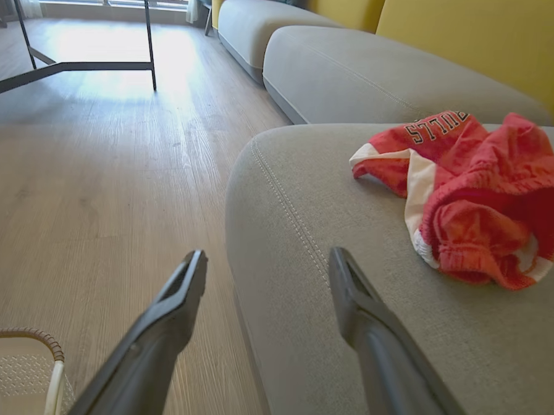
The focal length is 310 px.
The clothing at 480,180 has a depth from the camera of 21 cm.
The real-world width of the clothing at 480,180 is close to 13 cm.
